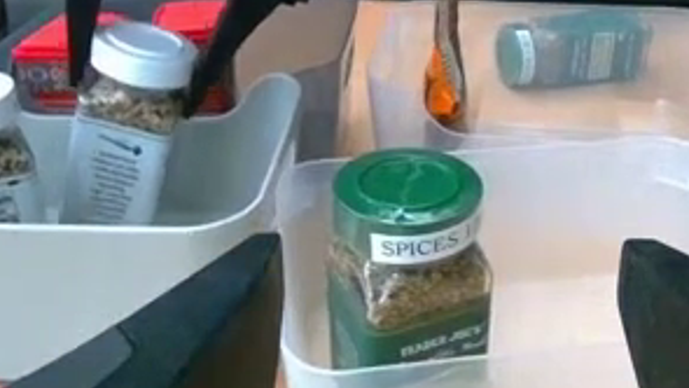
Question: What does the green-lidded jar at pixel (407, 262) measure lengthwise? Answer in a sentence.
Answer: The span of the green-lidded jar at pixel (407, 262) along its longest direction is 2.5 inches.

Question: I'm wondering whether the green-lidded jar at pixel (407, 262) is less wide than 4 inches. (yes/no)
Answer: yes

